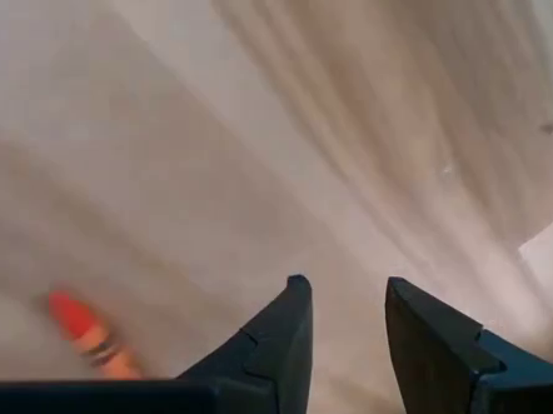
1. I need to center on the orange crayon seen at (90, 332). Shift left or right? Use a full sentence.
In the photo, the orange crayon seen at (90, 332) is found to the left of the gripper.
